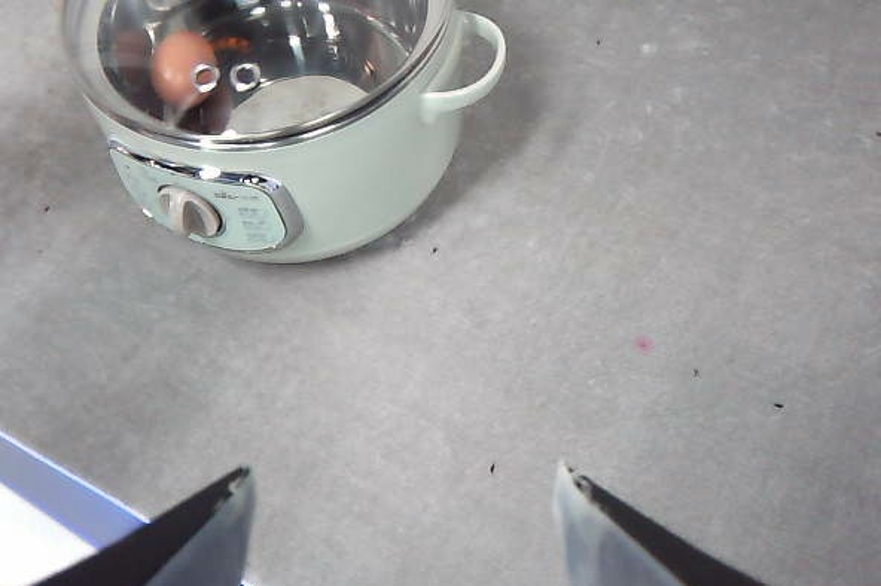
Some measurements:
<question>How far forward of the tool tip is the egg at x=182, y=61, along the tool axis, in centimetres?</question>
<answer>37.5cm</answer>
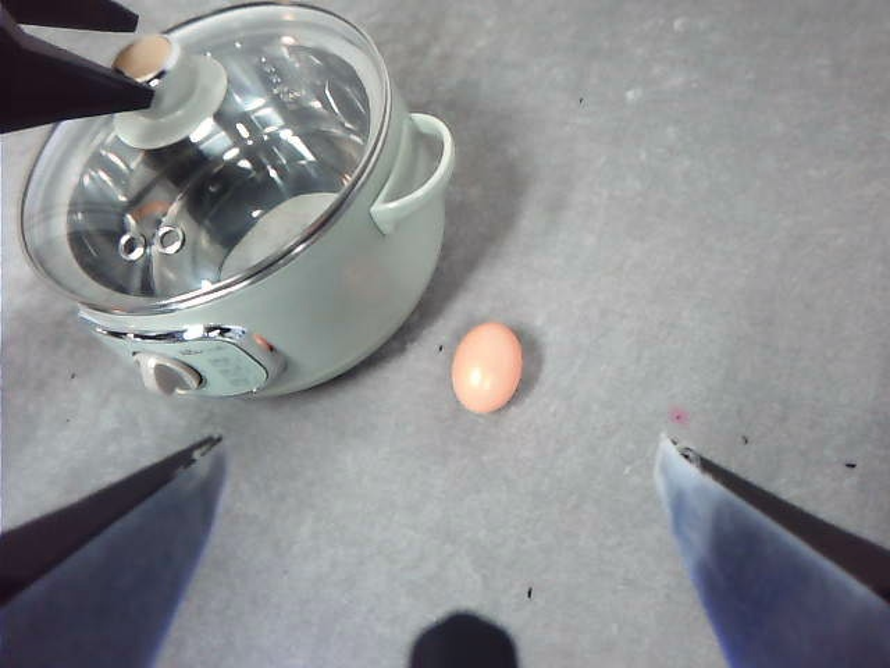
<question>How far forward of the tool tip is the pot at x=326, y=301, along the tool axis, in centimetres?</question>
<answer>22.1cm</answer>
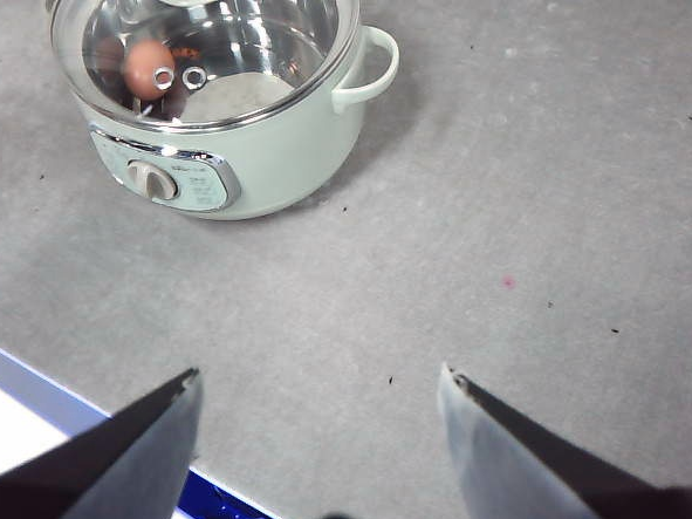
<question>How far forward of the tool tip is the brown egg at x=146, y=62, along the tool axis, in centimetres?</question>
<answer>37.7cm</answer>
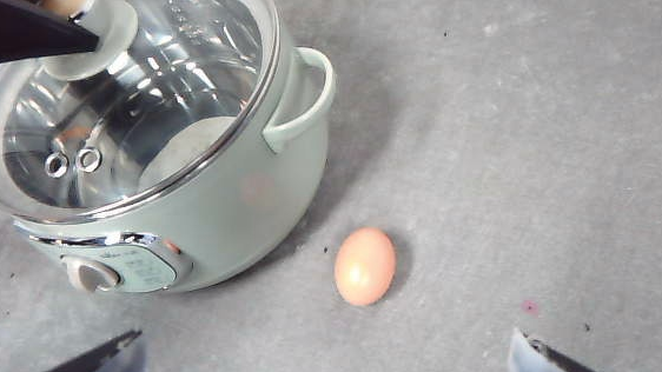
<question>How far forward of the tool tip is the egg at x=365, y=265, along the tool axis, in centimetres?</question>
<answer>22.3cm</answer>
